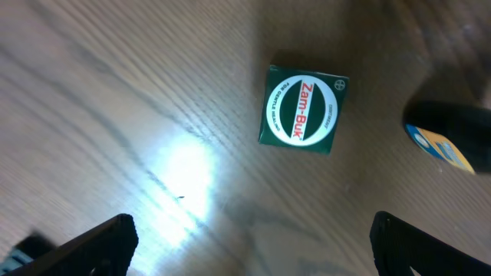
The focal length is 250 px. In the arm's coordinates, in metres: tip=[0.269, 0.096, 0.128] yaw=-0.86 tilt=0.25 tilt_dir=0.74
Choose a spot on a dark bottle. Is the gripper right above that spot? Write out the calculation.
Dark bottle: pixel (447, 126)
Spot straight below the gripper: (247, 144)
Gap right in the picture ~ 0.139 m
Gap up in the picture ~ 0.027 m
Picture right, in the arm's axes = (cos(yaw), sin(yaw)) = (cos(-0.86), sin(-0.86)) = (0.652, -0.758)
Picture up, in the arm's axes = (-sin(yaw), cos(yaw)) = (0.758, 0.652)
Move = gap right * picture right + gap up * picture up = 0.139 * (0.652, -0.758) + 0.027 * (0.758, 0.652) = (0.111, -0.088) m
New position = tip + move = (0.269, 0.096) + (0.111, -0.088) = (0.380, 0.008) m
Length of the move = sqrt(0.111**2 + (-0.088)**2) = 0.142 m
Lined up (within 0.02 m)? 0.142 >= 0.02, so no
